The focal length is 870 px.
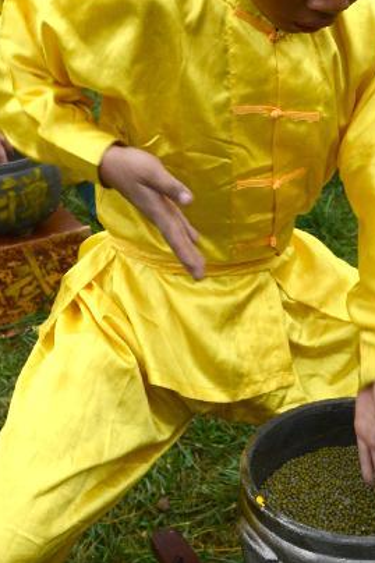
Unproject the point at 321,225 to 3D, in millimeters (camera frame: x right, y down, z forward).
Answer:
(719, -304, 4616)

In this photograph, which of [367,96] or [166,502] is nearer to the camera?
[367,96]

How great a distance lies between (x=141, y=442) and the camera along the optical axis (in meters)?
1.93

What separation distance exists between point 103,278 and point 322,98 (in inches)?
26.7

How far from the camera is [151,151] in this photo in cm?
192

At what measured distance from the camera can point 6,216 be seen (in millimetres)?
3983

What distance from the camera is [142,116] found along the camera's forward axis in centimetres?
188

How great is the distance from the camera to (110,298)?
2050 millimetres

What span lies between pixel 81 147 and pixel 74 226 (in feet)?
8.42

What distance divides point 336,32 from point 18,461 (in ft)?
3.76

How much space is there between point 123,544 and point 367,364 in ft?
4.39

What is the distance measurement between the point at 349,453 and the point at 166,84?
910 millimetres

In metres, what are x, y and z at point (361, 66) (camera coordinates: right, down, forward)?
(0.40, -0.49, 1.91)

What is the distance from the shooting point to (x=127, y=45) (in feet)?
5.78

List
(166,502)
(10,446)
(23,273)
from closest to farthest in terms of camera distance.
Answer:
(10,446)
(166,502)
(23,273)

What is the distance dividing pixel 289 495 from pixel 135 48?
980 mm

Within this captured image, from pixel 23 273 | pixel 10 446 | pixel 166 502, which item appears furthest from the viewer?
pixel 23 273

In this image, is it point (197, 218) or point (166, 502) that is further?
point (166, 502)

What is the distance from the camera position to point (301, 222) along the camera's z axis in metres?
4.78

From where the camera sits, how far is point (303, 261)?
7.25 feet

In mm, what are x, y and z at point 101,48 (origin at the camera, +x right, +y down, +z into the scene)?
(-180, -484, 1775)

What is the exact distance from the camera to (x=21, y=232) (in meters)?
4.17
